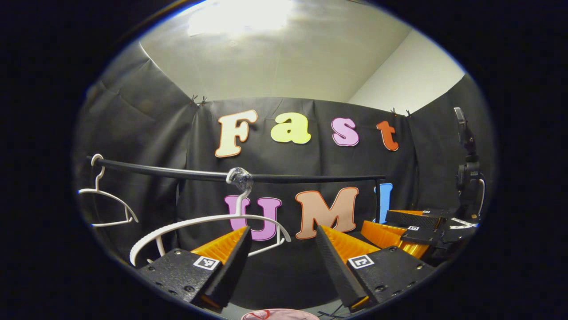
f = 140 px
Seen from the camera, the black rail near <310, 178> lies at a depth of 28.0cm.
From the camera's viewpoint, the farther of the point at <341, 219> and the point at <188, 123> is the point at <188, 123>.
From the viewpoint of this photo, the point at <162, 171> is 16.7cm away.
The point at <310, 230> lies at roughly 61.9cm from the camera.
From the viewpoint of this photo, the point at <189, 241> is 53.8cm away.
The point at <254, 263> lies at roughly 53.3cm from the camera.
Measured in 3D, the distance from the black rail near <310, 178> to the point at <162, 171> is 27.7cm.
